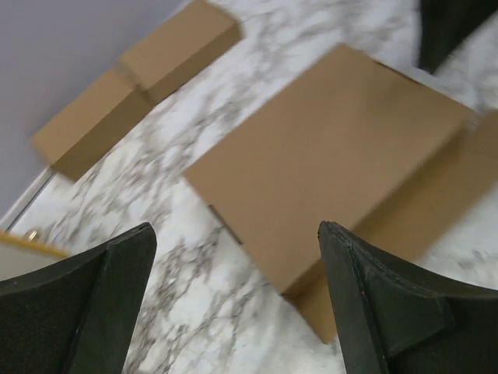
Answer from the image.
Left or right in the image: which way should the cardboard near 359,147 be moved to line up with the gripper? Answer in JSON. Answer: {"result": "left"}
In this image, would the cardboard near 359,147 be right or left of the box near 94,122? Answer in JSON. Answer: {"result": "right"}
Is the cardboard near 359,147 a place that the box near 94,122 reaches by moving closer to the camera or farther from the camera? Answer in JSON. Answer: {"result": "closer"}
